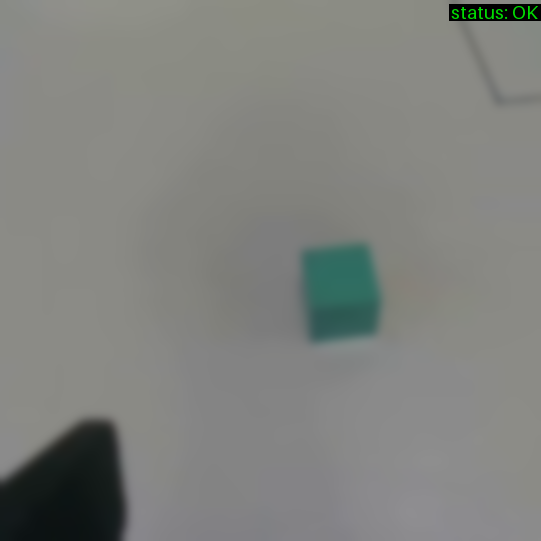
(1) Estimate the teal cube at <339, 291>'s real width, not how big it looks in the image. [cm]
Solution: 3.5 cm
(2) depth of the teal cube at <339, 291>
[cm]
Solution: 25.6 cm
